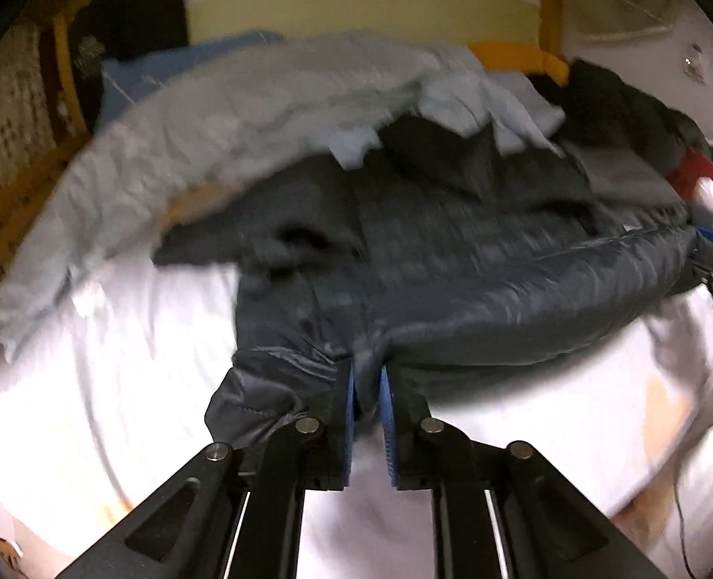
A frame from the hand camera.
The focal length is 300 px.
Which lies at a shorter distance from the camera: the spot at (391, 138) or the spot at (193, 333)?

The spot at (193, 333)

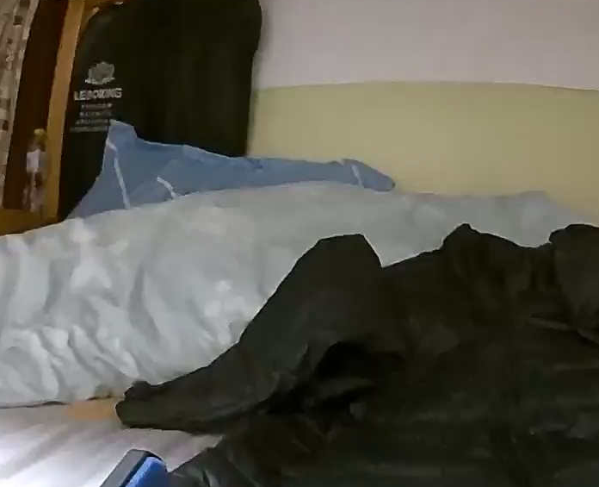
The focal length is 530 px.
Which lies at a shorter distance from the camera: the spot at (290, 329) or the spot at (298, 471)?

The spot at (298, 471)

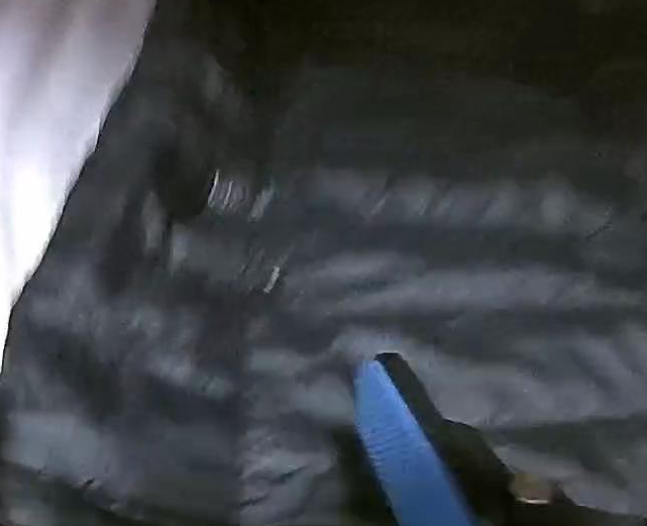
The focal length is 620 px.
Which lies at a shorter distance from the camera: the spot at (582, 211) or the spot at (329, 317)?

The spot at (329, 317)

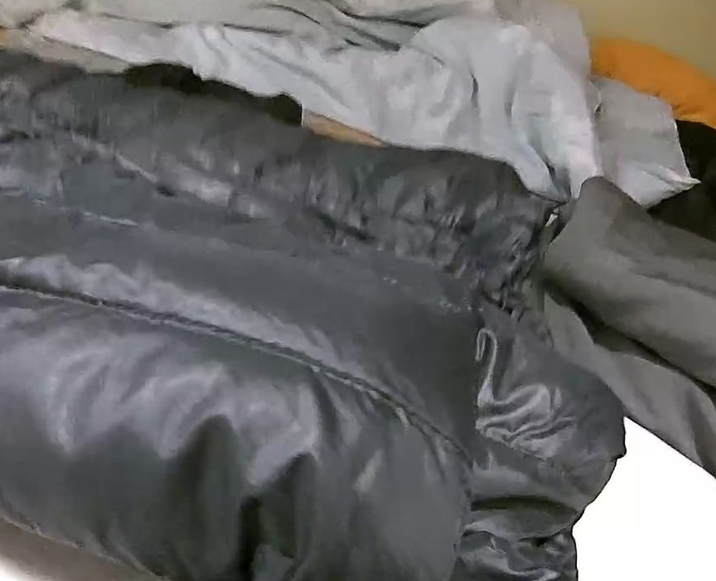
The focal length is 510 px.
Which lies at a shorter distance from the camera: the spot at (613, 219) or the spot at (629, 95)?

The spot at (613, 219)

